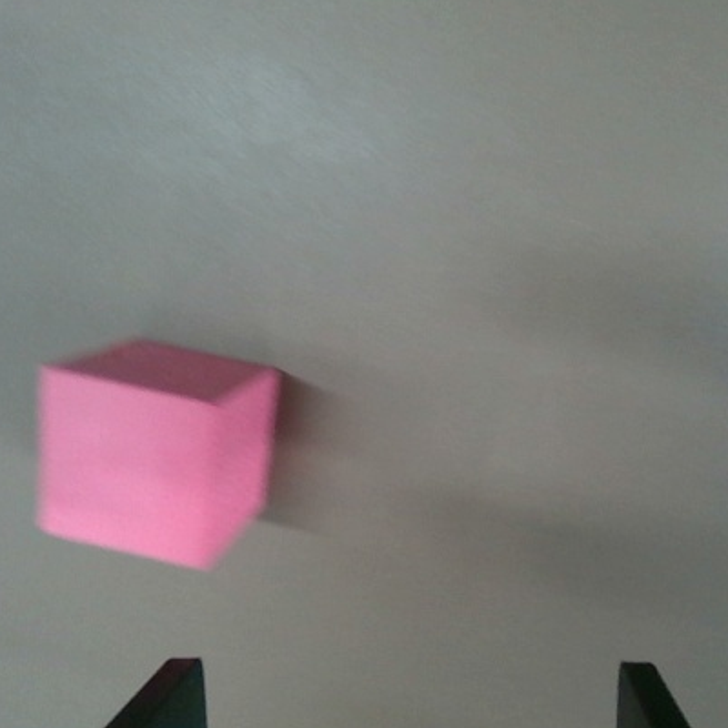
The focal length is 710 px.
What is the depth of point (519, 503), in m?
0.290
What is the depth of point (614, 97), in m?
0.244
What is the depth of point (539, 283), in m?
0.264
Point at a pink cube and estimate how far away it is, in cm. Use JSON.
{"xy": [155, 428], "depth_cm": 22.8}
